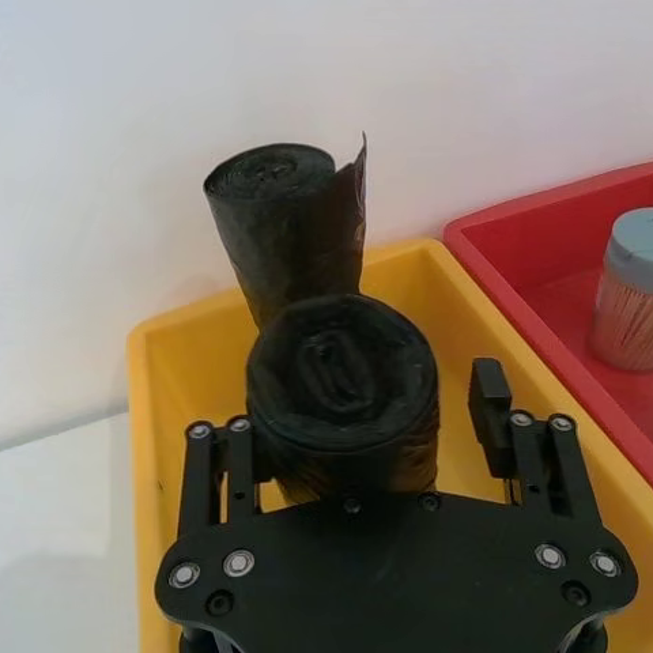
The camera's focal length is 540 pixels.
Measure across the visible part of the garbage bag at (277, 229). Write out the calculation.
Physical size ≈ 5.4 cm
Edges: (226, 249), (364, 198)
Size in pixels = √((364 − 226)² + (249 − 198)²) = 147 px
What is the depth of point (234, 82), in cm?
25.0
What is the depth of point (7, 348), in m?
0.28
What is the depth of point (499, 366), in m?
0.17
